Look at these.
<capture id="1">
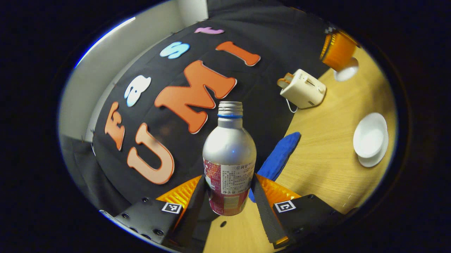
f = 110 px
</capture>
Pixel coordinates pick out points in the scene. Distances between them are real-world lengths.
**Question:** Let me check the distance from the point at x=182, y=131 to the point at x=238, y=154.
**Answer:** Around 17.3 inches.

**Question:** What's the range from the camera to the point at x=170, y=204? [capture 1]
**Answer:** Around 2.5 inches.

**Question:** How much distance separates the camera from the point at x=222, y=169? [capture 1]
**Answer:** Around 4.1 inches.

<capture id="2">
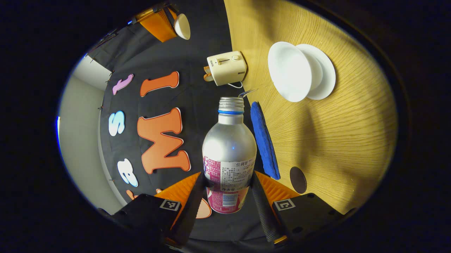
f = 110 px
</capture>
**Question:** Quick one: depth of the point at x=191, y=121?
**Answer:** Around 21.5 inches.

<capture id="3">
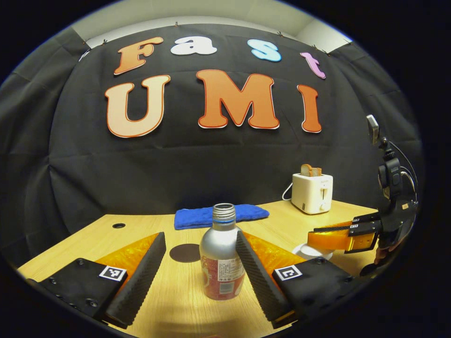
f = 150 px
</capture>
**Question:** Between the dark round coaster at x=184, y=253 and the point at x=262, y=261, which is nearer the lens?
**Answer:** The point at x=262, y=261.

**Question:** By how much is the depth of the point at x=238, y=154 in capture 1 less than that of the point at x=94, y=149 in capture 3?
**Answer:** 14.1 inches.

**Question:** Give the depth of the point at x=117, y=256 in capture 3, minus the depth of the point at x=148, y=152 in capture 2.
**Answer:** -18.2 inches.

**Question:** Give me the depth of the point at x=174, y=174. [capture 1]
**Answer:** Around 17.5 inches.

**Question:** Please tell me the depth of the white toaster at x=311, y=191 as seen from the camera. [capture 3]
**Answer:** Around 20.7 inches.

